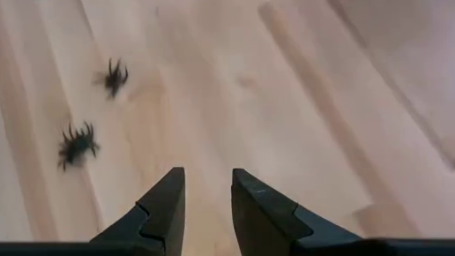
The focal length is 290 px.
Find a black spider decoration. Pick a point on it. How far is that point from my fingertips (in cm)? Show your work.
Where the fingertips would meet: pixel (213, 185), depth ≈ 10.9 cm
Black spider decoration: pixel (78, 142), depth ≈ 24.5 cm
Ahead = object depth - fingertip depth = 24.5 - 10.9 = 13.6 cm
Right of the fingertips ≈ -10.2 cm
Down from the fingertips ≈ -1.4 cm
Distance = sqrt(ahead^2 + right^2 + down^2) = sqrt(13.6^2 + (-10.2)^2 + (-1.4)^2) = 17.1 cm
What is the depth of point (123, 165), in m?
0.226
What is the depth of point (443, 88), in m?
0.164
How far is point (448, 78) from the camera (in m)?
0.164
